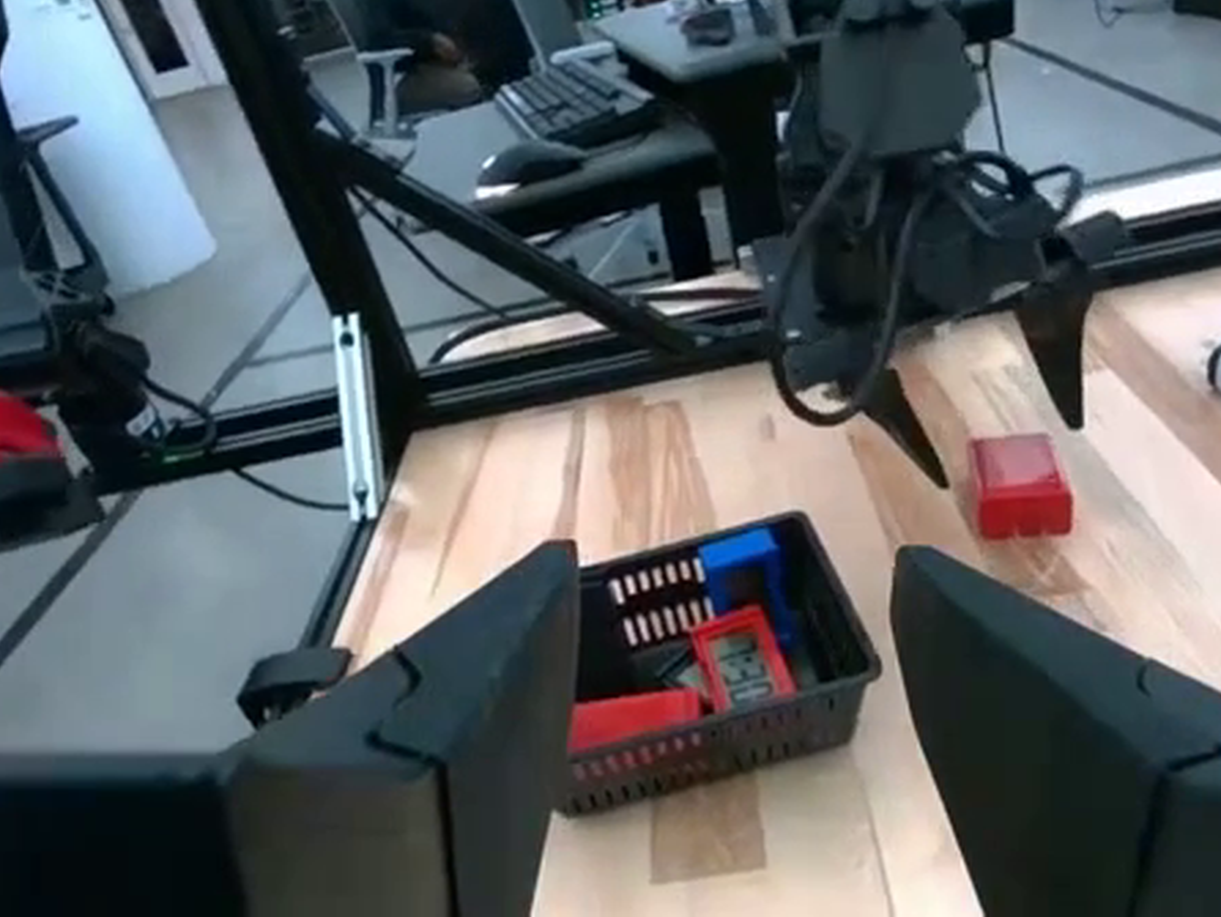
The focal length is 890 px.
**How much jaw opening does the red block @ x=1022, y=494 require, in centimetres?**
4

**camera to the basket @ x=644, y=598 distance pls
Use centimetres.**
44

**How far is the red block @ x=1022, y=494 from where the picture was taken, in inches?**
18

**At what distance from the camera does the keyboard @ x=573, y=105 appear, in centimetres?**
114

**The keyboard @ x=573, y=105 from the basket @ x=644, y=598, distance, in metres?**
0.87

